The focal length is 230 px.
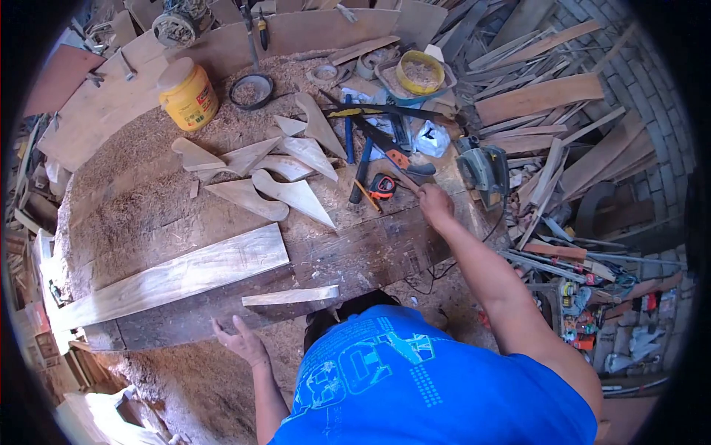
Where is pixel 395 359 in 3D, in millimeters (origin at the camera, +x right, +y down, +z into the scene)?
(49, 162, 239)

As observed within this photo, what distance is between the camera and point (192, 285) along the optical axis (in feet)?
1.518

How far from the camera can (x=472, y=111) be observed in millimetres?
1711

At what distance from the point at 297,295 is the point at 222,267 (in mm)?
216

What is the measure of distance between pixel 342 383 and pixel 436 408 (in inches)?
5.28

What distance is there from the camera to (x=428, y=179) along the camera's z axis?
0.686 metres

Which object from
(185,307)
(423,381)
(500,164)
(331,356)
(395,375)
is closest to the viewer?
(423,381)

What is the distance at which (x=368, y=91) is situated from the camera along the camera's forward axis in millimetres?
688

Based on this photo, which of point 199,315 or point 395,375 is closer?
point 395,375

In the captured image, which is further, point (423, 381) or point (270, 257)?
point (270, 257)

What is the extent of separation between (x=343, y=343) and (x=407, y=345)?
0.341 feet

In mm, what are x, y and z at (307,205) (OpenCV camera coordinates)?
(-121, -51, 575)

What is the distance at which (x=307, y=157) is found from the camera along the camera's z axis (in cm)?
58.4

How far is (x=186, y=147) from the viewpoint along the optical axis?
0.501 metres

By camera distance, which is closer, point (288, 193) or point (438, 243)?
point (288, 193)

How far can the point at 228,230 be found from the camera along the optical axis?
21.52 inches

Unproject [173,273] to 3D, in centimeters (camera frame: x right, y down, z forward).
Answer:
(-48.8, 12.7, 45.7)

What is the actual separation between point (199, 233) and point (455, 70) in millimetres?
2614

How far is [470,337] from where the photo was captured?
1.385 m

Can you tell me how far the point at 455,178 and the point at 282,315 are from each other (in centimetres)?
68.4

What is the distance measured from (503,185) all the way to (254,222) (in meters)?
0.745

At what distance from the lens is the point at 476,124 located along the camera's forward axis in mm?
1659

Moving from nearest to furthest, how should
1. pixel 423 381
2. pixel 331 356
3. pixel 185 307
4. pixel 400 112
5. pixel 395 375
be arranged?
pixel 423 381 → pixel 395 375 → pixel 331 356 → pixel 185 307 → pixel 400 112
